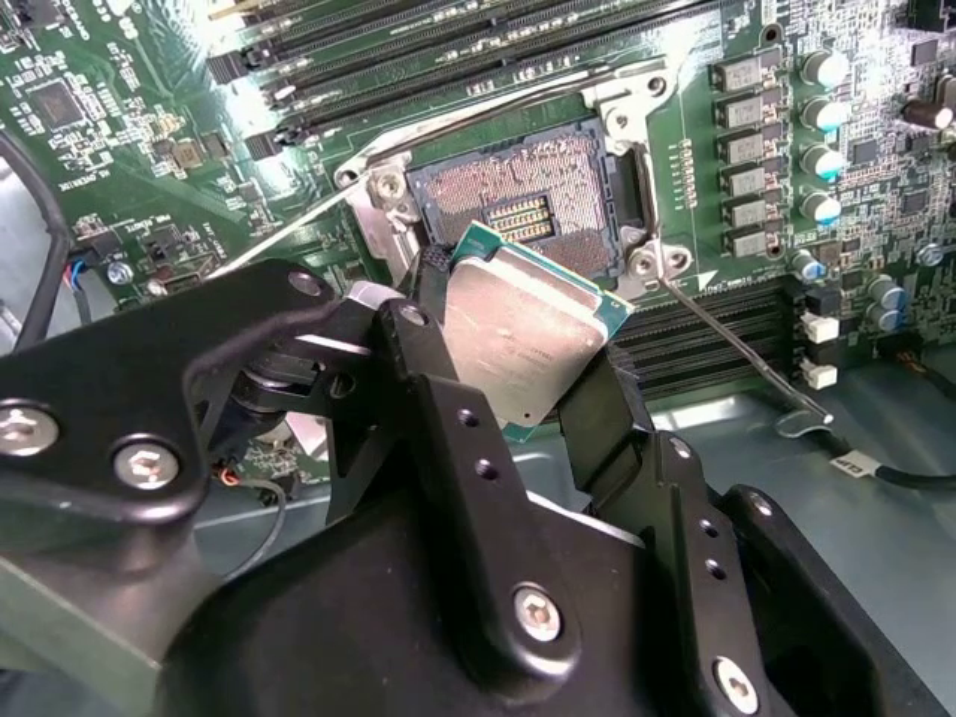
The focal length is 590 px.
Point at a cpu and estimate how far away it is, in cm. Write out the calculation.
Location: (526, 338)
Endpoints: (448, 268), (577, 377)
Span in pixels = sqrt((577 - 448)^2 + (377 - 268)^2) = 169 px
Physical span ≈ 4.3 cm
Depth = focal length * physical span / span in pixels = 590 * 4.3 / 169 = 15.0 cm
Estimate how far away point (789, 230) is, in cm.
19.1
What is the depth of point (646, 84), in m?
0.166
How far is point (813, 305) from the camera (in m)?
0.190
